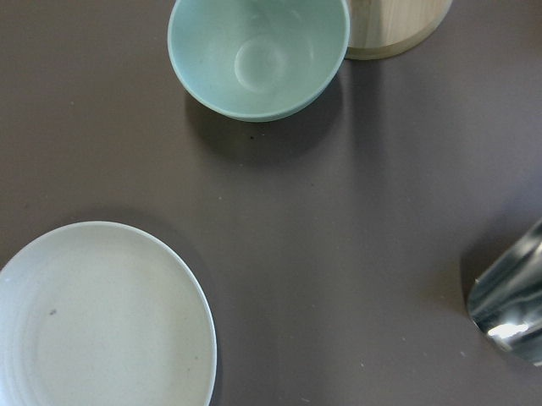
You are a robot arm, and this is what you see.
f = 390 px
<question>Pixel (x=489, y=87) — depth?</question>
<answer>about 31.9 cm</answer>
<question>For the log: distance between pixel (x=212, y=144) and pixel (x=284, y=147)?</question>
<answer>about 6.3 cm</answer>
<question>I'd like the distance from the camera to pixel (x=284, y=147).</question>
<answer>about 33.1 cm</answer>
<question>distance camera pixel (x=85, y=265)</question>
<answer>about 33.0 cm</answer>
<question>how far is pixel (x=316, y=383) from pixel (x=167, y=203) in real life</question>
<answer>about 19.0 cm</answer>
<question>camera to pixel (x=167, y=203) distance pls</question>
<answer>about 33.6 cm</answer>
